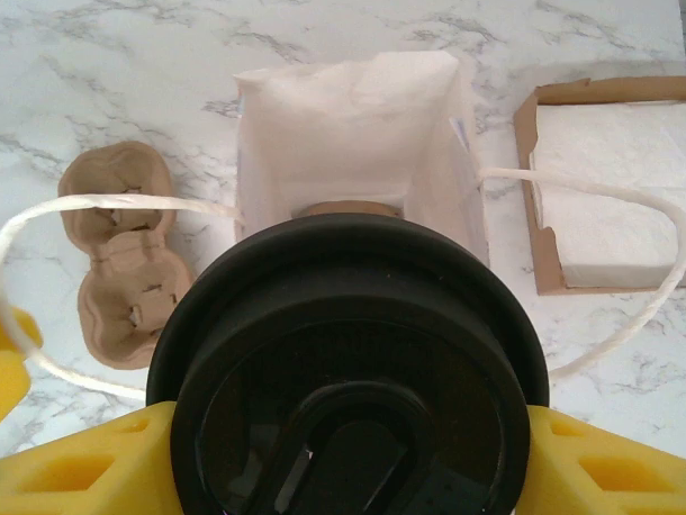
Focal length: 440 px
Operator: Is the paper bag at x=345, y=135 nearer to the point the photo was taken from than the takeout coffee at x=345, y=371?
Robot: no
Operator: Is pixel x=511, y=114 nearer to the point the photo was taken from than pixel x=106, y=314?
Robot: no
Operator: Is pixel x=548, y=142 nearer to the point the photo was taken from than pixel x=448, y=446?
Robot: no
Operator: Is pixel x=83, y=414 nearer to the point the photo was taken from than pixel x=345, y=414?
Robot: no
